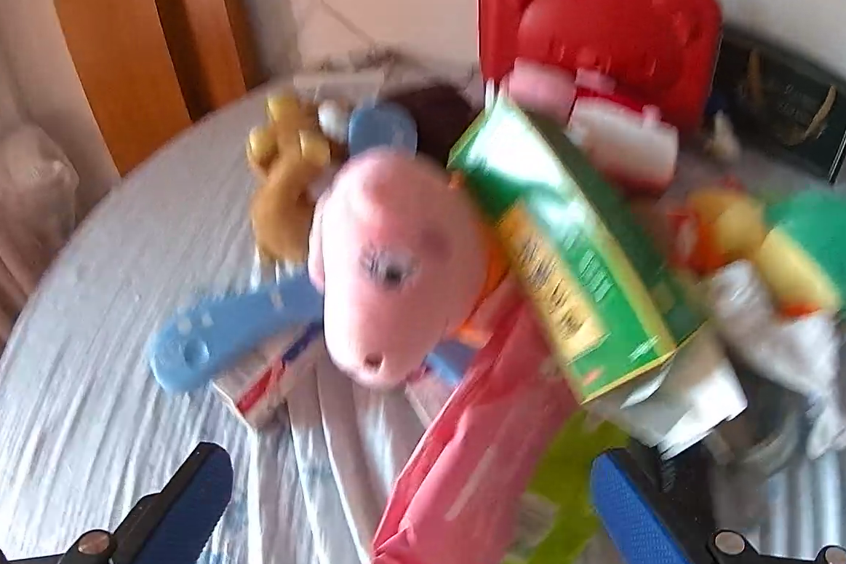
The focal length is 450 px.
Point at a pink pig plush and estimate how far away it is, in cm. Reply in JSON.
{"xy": [399, 254], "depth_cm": 19.1}
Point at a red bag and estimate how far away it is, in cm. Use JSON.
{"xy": [641, 24], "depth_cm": 35.0}
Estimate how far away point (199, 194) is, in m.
0.467
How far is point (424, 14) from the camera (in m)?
0.621
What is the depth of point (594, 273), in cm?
18.5
